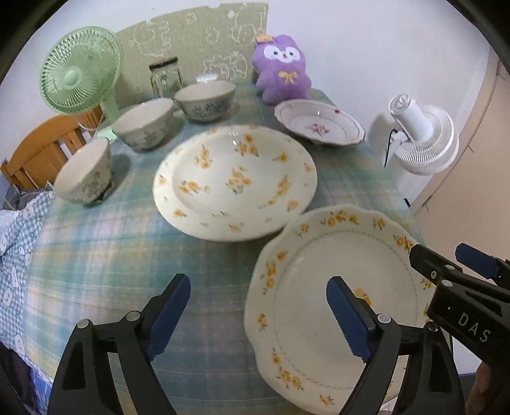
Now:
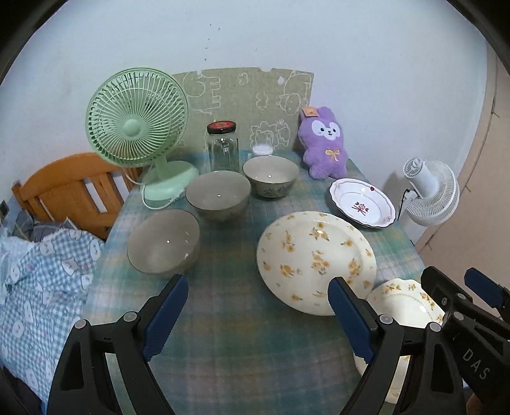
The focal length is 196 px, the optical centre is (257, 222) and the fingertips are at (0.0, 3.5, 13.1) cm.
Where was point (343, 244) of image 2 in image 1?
[276, 159]
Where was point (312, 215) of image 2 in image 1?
[241, 129]
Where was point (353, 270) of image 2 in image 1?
[282, 189]
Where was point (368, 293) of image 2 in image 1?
[293, 218]
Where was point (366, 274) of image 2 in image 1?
[298, 192]
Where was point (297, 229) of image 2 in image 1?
[220, 145]
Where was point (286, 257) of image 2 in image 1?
[197, 174]
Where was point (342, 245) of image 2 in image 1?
[275, 160]
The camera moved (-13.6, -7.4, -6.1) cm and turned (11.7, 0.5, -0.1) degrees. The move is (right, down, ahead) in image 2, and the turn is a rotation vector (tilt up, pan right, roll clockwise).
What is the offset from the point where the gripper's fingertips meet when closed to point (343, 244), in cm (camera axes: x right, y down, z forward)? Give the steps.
Match in image 1: (276, 159)
Lens distortion: too large to triangulate
Estimated depth ≈ 34.2 cm
Right of the camera ≈ 16.2 cm
Down from the camera ≈ 4.0 cm
From the fingertips = (right, down, depth) - fingertips = (16.2, 4.0, 34.2) - (0.0, 3.5, 13.1) = (16.2, 0.5, 21.1) cm
Between the fingers? no
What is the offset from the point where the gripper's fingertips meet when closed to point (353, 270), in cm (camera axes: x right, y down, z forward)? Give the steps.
Match in image 1: (282, 189)
Lens distortion: too large to triangulate
Estimated depth ≈ 30.2 cm
Right of the camera ≈ 16.6 cm
Down from the camera ≈ 8.2 cm
From the fingertips = (right, down, depth) - fingertips = (16.6, 8.2, 30.2) - (0.0, 3.5, 13.1) = (16.6, 4.7, 17.1) cm
Between the fingers? no
